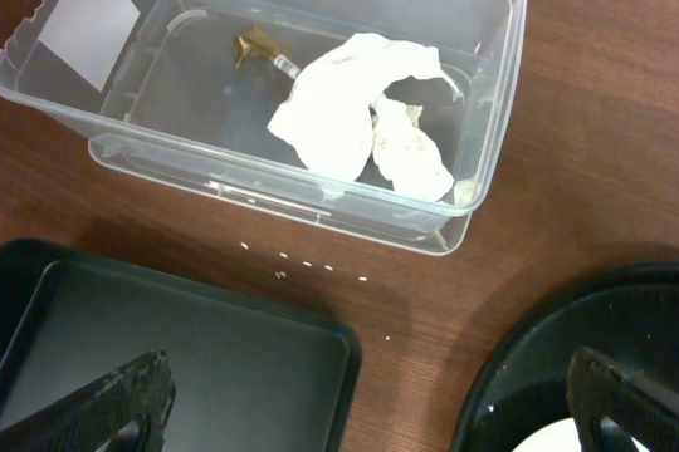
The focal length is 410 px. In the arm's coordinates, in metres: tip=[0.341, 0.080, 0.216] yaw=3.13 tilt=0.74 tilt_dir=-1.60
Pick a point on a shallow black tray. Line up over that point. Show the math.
Shallow black tray: pixel (74, 309)
Spot straight below the gripper: (366, 352)
Gap right in the image ≈ -0.229 m
Gap up in the image ≈ 0.028 m
Image right, in the arm's axes = (cos(yaw), sin(yaw)) = (cos(3.13), sin(3.13)) = (-1.000, 0.012)
Image up, in the arm's axes = (-sin(yaw), cos(yaw)) = (-0.012, -1.000)
Move = gap right × image right + gap up × image up = -0.229 × (-1.000, 0.012) + 0.028 × (-0.012, -1.000) = (0.229, -0.031) m
New position = tip + move = (0.341, 0.080) + (0.229, -0.031) = (0.570, 0.049) m
Length of the move = √(0.229² + (-0.031)²) = 0.231 m
Lined up before moving (within 0.02 m)? 0.231 ≥ 0.02, so no
